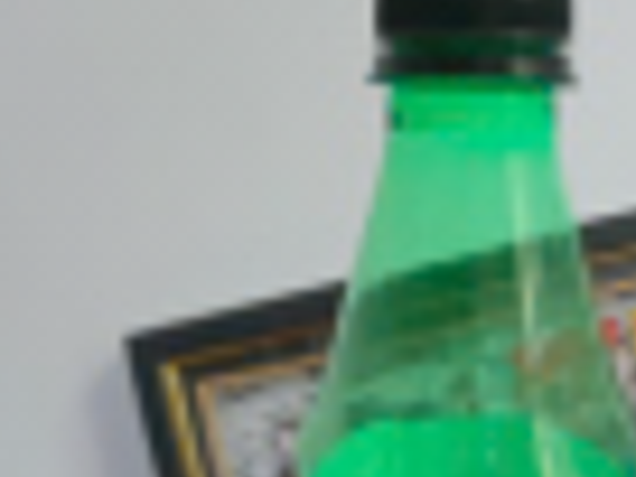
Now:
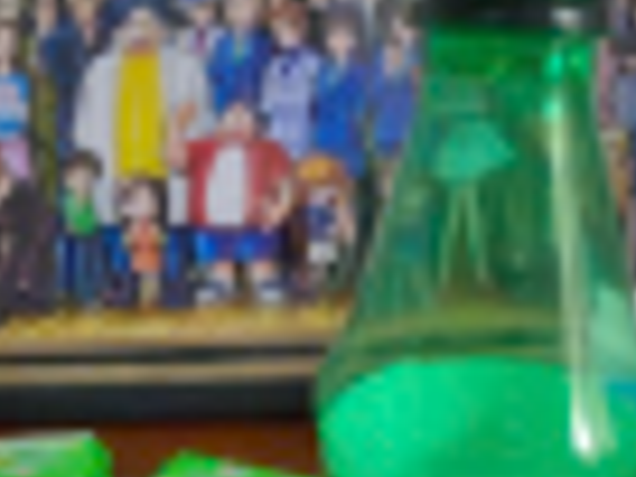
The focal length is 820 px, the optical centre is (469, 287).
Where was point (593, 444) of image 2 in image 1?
moved
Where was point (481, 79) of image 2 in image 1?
moved
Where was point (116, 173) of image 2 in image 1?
out of view
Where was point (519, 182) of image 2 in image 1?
moved
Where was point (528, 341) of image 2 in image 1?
moved
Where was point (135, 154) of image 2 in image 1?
out of view
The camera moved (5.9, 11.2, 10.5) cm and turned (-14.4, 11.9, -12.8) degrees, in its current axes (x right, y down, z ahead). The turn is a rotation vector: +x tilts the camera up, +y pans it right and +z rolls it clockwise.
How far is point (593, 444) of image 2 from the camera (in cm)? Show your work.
Match in image 1: it moved, so can't triangulate
Depth by eye ≈ 12.2 cm
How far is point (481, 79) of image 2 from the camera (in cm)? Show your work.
Match in image 1: it moved, so can't triangulate
Depth by eye ≈ 11.8 cm
